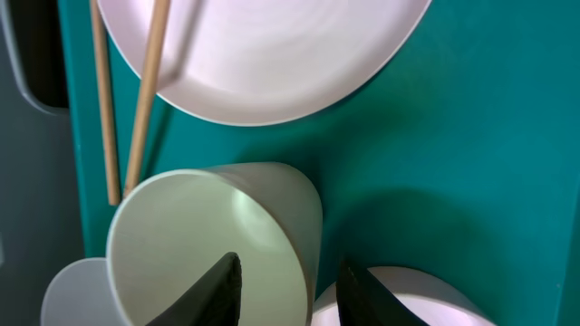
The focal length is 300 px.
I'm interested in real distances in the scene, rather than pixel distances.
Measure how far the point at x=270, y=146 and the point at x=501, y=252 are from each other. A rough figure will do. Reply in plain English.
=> Just about 134 mm.
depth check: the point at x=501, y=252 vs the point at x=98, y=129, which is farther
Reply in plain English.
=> Looks like the point at x=98, y=129.
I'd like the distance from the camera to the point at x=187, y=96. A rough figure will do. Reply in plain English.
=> About 169 mm.
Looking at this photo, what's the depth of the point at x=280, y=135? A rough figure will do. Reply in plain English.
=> That's 171 mm.
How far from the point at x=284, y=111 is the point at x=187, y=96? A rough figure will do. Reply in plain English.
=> Approximately 59 mm.
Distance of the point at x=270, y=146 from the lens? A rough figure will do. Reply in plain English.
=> That's 174 mm.
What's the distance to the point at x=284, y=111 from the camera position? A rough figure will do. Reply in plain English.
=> The camera is 153 mm from the point at x=284, y=111.
